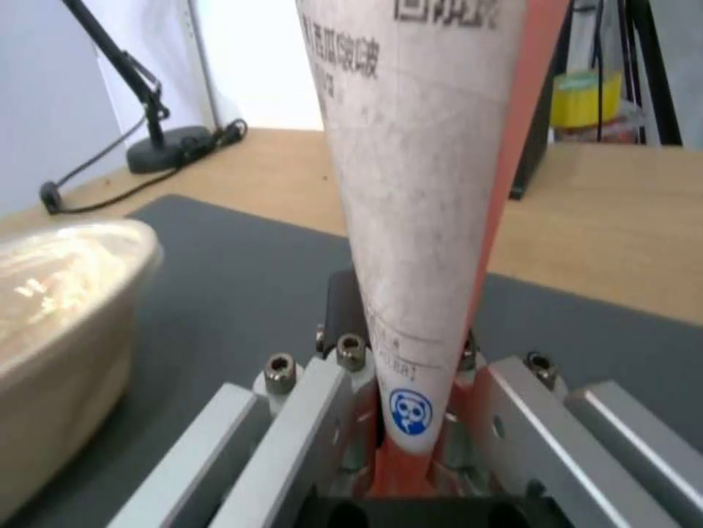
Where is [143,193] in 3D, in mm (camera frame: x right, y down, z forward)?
(-303, -77, 515)

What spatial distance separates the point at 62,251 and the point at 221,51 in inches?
23.91

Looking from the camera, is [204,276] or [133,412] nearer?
[133,412]

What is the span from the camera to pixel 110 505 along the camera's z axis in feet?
0.560

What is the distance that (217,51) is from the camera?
742mm

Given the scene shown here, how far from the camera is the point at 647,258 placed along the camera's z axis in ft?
0.812

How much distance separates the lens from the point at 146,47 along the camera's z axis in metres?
0.806

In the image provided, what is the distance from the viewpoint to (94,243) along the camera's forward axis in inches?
8.97

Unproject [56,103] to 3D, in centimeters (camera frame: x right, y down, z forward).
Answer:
(-72.4, -29.5, 86.5)

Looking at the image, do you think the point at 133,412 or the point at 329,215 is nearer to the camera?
the point at 133,412

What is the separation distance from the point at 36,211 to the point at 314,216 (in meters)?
0.460

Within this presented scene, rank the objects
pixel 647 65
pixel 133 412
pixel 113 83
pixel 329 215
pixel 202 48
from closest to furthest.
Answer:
pixel 133 412 < pixel 329 215 < pixel 202 48 < pixel 113 83 < pixel 647 65

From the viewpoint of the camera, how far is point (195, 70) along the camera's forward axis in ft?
2.473

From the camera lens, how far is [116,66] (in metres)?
0.605

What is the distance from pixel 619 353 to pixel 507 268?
0.086m

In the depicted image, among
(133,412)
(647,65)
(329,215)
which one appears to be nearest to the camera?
(133,412)

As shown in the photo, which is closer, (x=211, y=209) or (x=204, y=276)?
(x=204, y=276)

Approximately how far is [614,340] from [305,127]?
1.880 ft

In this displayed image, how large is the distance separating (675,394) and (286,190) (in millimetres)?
379

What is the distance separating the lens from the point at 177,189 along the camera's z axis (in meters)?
0.504

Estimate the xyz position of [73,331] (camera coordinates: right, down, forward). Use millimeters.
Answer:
(-118, 22, 150)

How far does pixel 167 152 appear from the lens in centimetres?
58.2

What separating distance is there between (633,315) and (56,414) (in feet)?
1.000
